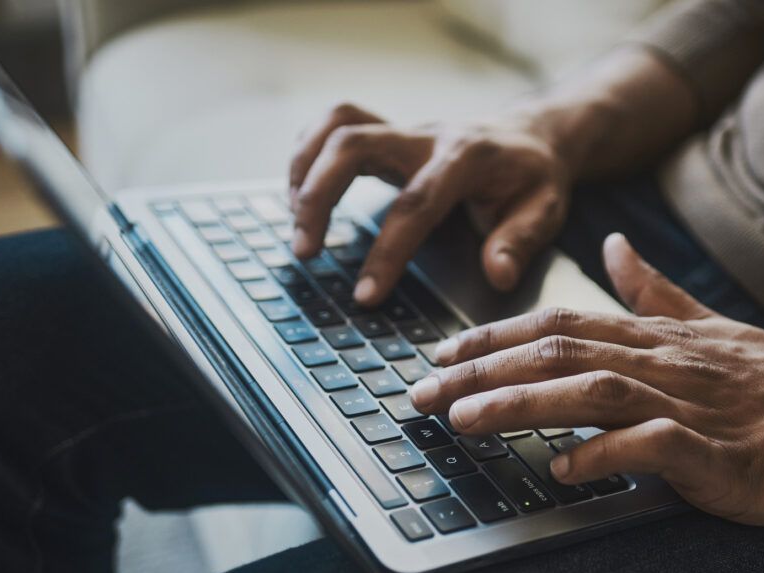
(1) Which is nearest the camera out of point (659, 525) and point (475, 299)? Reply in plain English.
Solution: Going with point (659, 525).
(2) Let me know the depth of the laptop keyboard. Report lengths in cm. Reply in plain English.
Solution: It's about 67.6 cm away.
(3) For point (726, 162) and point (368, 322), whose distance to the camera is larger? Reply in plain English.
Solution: Point (726, 162) lies farther out.
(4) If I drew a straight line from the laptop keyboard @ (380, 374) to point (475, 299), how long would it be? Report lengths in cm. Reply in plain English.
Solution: It's about 10.2 cm.
